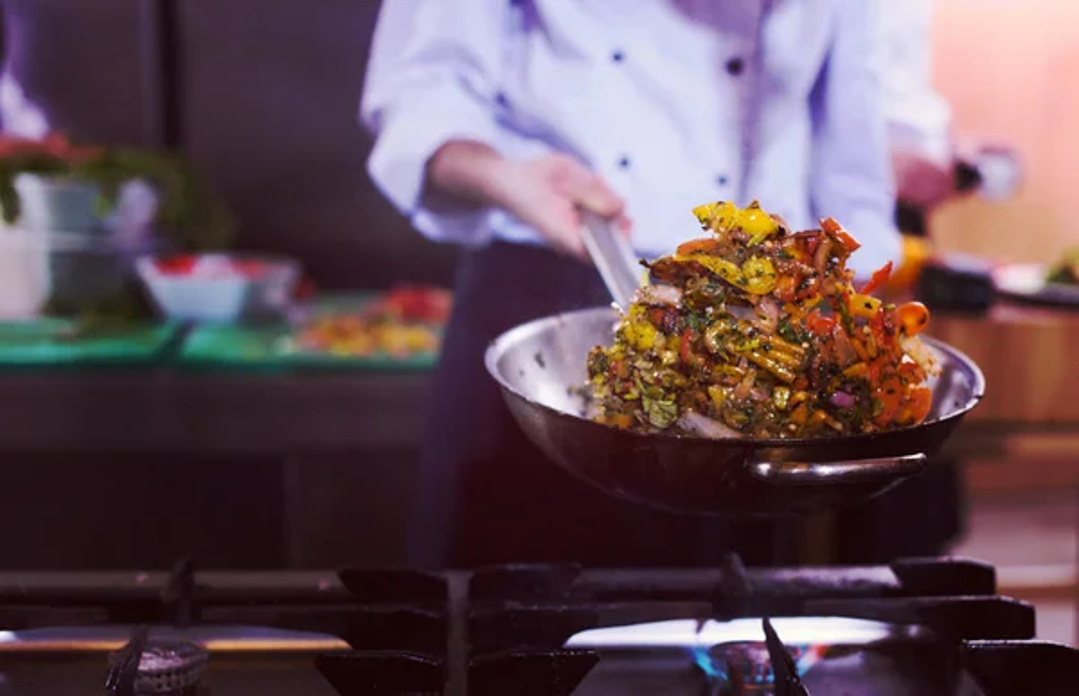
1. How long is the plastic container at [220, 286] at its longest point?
0.19m
